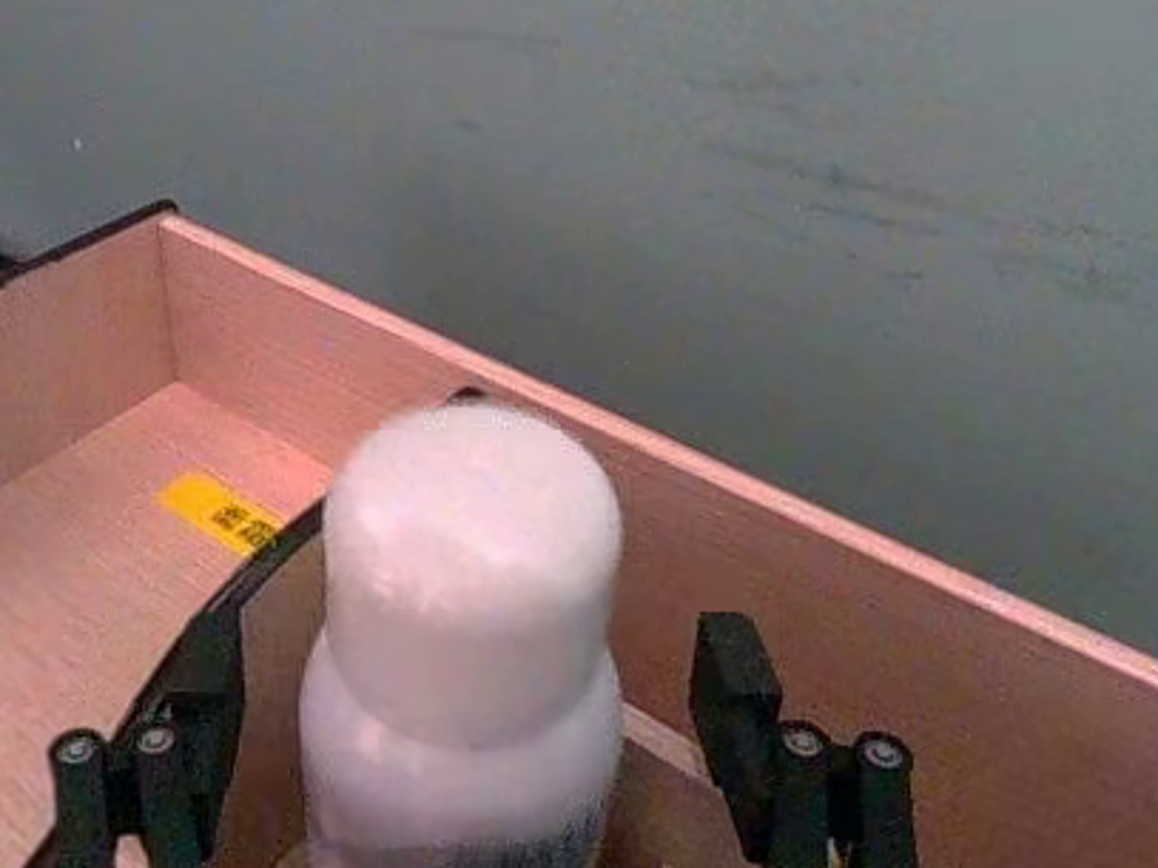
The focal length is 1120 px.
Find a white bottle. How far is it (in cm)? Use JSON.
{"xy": [459, 712], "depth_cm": 12.8}
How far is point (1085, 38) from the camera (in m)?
0.221
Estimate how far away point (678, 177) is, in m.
0.294
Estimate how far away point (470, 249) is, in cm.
35.4
